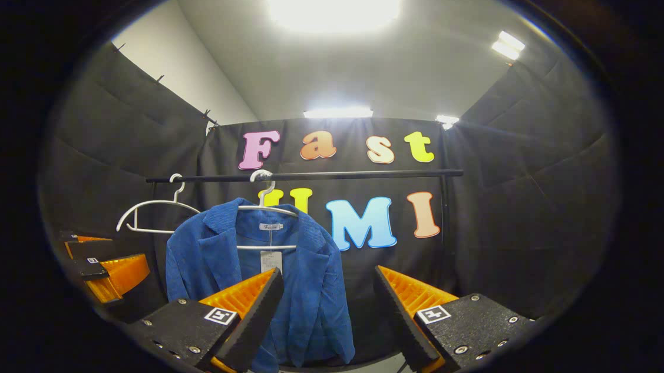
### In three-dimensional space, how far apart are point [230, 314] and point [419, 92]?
287.8 centimeters

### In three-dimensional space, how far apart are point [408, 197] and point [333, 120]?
77.7 centimeters

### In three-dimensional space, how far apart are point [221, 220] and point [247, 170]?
87.9 centimeters

